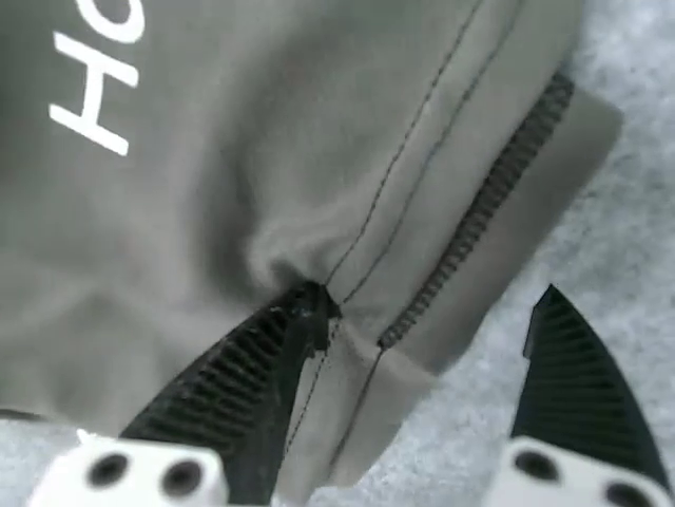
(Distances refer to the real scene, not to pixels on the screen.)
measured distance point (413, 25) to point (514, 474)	79 millimeters
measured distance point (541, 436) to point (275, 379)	50 millimeters
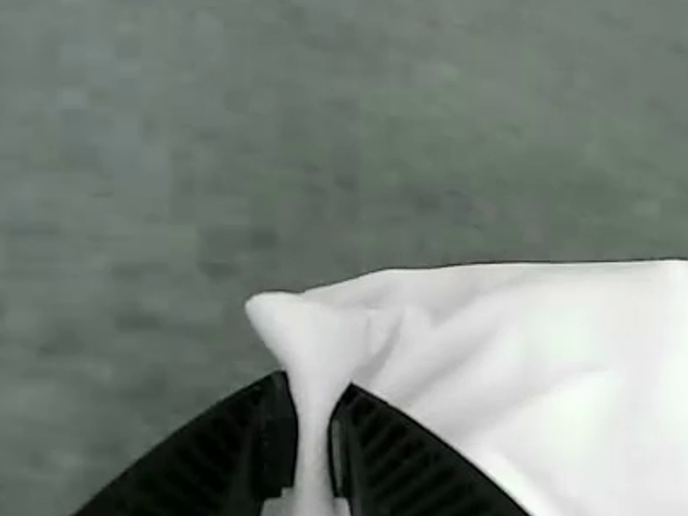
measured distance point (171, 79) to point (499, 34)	173 millimeters
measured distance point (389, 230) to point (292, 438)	202 millimeters
